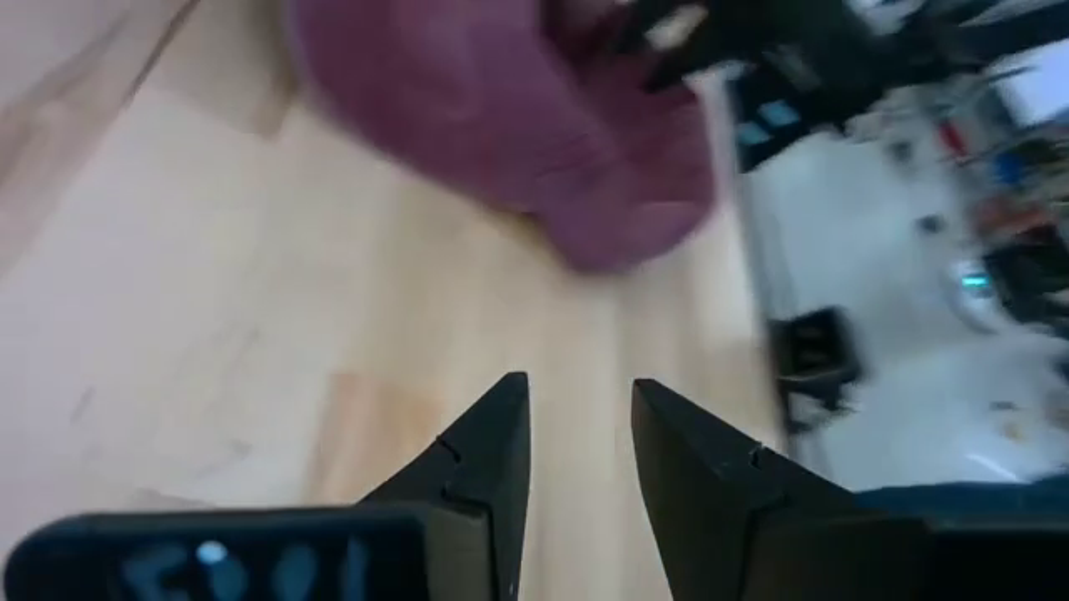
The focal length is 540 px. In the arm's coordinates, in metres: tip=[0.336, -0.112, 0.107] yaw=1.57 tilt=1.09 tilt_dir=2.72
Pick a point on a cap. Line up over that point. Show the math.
Cap: at (503, 117)
Spot straight below the gripper: (323, 528)
Offset right in the image ≈ 0.027 m
Offset up in the image ≈ 0.201 m
Image right, in the arm's axes = (cos(yaw), sin(yaw)) = (cos(1.57), sin(1.57)) = (0.001, 1.000)
Image up, in the arm's axes = (-sin(yaw), cos(yaw)) = (-1.000, 0.001)
Move = offset right * image right + offset up * image up = 0.027 * (0.001, 1.000) + 0.201 * (-1.000, 0.001) = (-0.201, 0.027) m
Goal = tip + move = (0.336, -0.112) + (-0.201, 0.027) = (0.135, -0.085) m
Distance to move = sqrt((-0.201)^2 + 0.027^2) = 0.203 m
Lined up already (within 0.02 m)? 0.203 >= 0.02, so no
